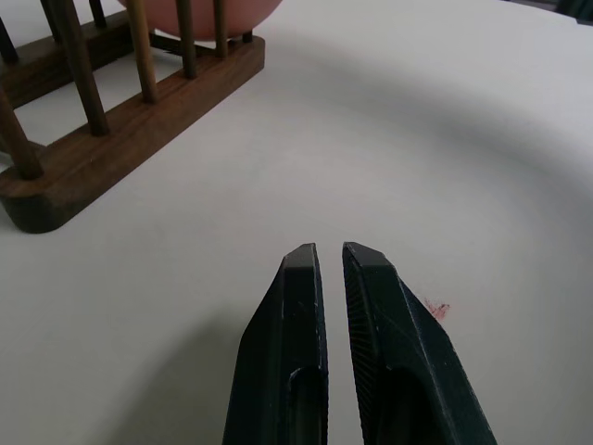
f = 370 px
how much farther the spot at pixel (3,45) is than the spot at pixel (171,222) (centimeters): 4.7
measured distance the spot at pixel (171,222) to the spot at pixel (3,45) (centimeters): 16.8
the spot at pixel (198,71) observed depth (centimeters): 23.5
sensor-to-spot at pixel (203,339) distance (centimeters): 12.8
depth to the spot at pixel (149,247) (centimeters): 16.0
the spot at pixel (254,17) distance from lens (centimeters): 25.5
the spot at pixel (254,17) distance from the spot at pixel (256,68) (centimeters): 3.8
